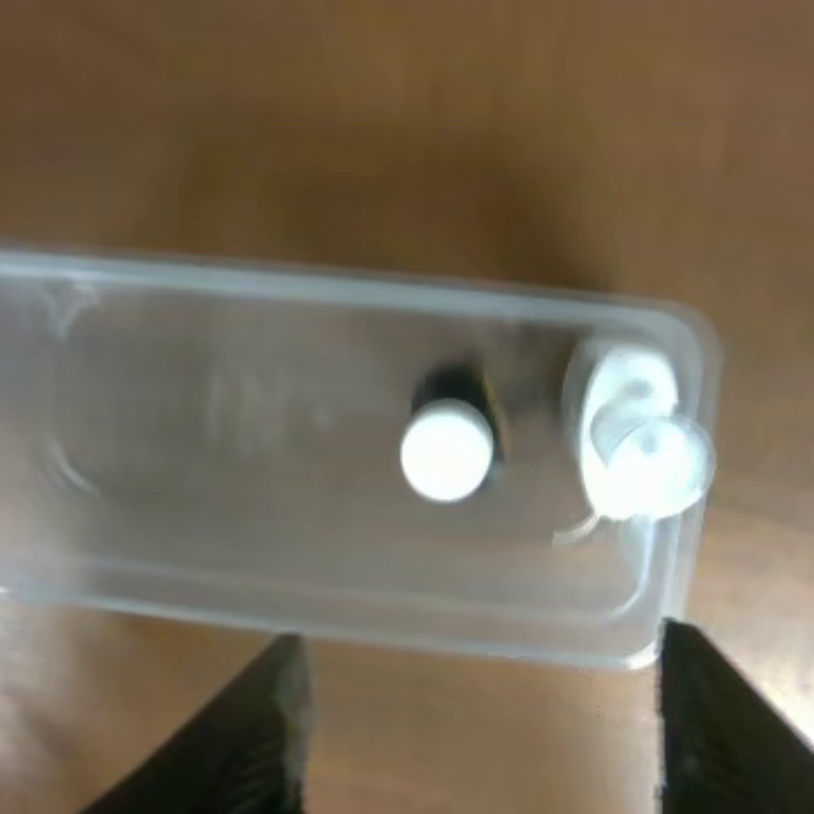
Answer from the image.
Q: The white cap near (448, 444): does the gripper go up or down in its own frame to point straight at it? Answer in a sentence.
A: Move down.
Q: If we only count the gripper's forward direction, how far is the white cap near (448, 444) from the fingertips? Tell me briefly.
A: The white cap near (448, 444): 144 mm.
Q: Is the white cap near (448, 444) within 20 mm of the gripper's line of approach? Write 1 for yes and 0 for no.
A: 0
